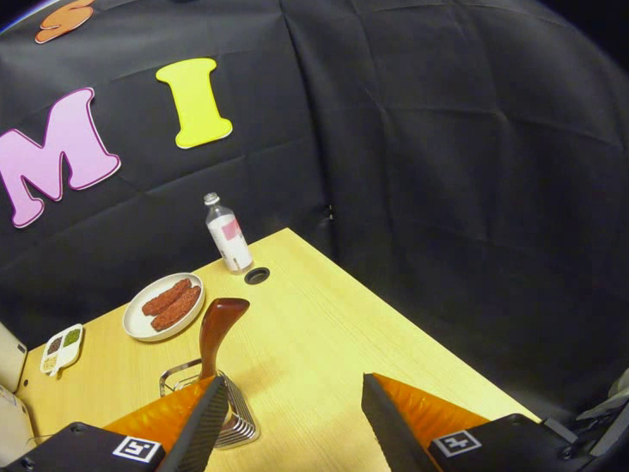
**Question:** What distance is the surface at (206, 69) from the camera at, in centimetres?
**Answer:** 62.2 centimetres

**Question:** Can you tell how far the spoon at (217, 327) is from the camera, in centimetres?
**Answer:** 19.9 centimetres

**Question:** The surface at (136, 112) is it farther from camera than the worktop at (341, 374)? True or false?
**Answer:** true

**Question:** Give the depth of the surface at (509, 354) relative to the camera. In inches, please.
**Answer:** 24.3 inches

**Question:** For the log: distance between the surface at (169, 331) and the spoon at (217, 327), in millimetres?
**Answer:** 304 millimetres

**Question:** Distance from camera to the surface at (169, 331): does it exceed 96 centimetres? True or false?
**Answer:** false

